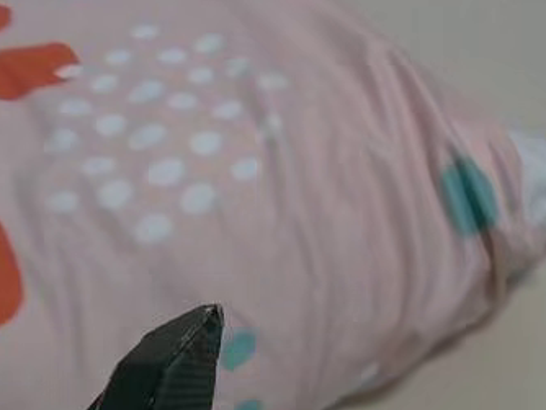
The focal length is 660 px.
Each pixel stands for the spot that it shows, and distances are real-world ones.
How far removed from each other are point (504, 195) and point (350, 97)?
0.285 feet

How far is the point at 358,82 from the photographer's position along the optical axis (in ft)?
1.058

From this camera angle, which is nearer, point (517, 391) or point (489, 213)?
point (489, 213)

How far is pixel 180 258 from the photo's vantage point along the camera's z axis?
282 mm

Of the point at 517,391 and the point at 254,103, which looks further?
the point at 517,391

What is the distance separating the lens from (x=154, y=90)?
329 millimetres

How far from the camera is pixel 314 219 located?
0.289 meters

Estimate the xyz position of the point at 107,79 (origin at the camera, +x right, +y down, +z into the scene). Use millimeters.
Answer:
(-79, -60, 337)

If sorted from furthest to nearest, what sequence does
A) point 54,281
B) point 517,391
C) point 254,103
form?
point 517,391, point 254,103, point 54,281

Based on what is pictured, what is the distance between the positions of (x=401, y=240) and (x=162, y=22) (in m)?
0.177

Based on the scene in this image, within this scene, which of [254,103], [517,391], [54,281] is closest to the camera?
[54,281]

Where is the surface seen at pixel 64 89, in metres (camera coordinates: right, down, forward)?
(-0.098, -0.055, 0.335)

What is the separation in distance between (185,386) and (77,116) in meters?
0.250

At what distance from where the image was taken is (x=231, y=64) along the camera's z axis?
1.103 ft

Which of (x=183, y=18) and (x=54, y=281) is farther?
(x=183, y=18)

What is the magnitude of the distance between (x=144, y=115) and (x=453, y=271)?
15.9 cm

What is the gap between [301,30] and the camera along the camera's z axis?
1.156 feet

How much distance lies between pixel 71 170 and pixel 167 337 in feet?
0.717

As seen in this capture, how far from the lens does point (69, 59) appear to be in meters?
0.350

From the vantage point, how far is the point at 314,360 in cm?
28.7

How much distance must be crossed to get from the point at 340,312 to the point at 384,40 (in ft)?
0.484

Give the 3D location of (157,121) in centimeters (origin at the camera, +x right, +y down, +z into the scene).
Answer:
(-5.2, -3.8, 31.6)

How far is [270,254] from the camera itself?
0.285 meters
